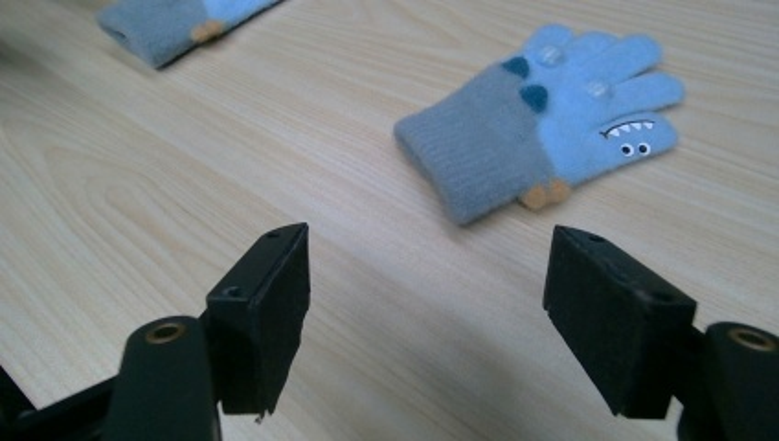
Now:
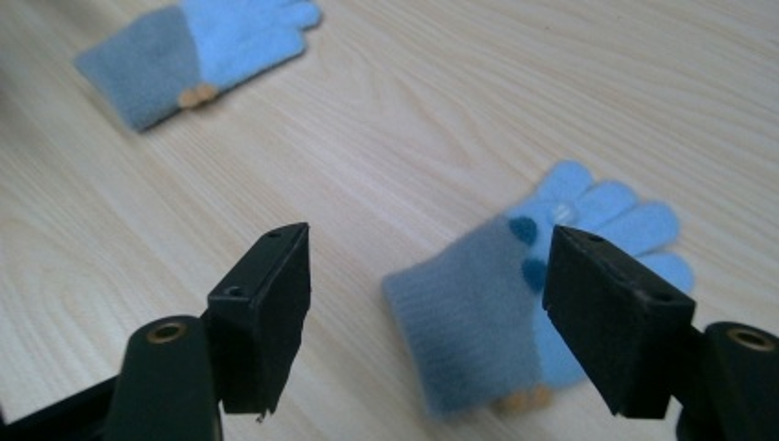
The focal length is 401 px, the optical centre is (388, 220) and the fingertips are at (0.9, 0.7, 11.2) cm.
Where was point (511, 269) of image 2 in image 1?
[510, 97]
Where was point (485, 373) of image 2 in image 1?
[501, 174]
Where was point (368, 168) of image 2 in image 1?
[368, 61]
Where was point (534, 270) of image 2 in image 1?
[531, 92]
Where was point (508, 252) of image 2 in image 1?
[504, 85]
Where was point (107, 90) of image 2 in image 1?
[128, 31]
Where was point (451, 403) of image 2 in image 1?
[473, 202]
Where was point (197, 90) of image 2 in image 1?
[206, 25]
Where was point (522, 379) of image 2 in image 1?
[537, 175]
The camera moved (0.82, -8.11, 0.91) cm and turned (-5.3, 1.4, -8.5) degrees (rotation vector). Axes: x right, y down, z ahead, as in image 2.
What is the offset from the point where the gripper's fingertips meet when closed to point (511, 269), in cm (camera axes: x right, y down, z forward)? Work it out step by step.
Same point in image 1: (510, 97)
Lens distortion: small
With the camera's turn undone = (510, 97) rotated by (5.3, -1.4, 8.5) degrees = (523, 76)
Disparity in y = 76 - 269 = -193 px
Pixels from centre = 76 - 220 = -144 px
Depth = (focal length * move down - pixels from centre * move ahead) / disparity = (401 * (-8.11) - (-144) * 0.91) / (-193) = (-3252.11 - (-131.04)) / (-193) = -3121.07 / (-193) = 16.2 cm
Right of the camera = (x - centre x) * depth / focal length = (511 - 388) * 16.2 / 401 = 5.0 cm
Down from the camera = (y - centre y) * depth / focal length = (269 - 220) * 16.2 / 401 = 2.0 cm
Offset = (right, down, depth) - fingertips = (5.0, 2.0, 16.2) - (0.9, 0.7, 11.2) = (4.1, 1.3, 5.0) cm
Between the fingers? no
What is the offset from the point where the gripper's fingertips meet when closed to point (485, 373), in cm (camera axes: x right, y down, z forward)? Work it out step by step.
Same point in image 1: (501, 174)
Lens distortion: small
With the camera's turn undone = (501, 174) rotated by (5.3, -1.4, 8.5) degrees = (500, 153)
Disparity in y = 153 - 373 = -220 px
Pixels from centre = 153 - 220 = -67 px
Depth = (focal length * move down - pixels from centre * move ahead) / disparity = (401 * (-8.11) - (-67) * 0.91) / (-220) = (-3252.11 - (-60.97)) / (-220) = -3191.14 / (-220) = 14.5 cm
Right of the camera = (x - centre x) * depth / focal length = (485 - 388) * 14.5 / 401 = 3.5 cm
Down from the camera = (y - centre y) * depth / focal length = (373 - 220) * 14.5 / 401 = 5.5 cm
Offset = (right, down, depth) - fingertips = (3.5, 5.5, 14.5) - (0.9, 0.7, 11.2) = (2.6, 4.8, 3.3) cm
Between the fingers? no
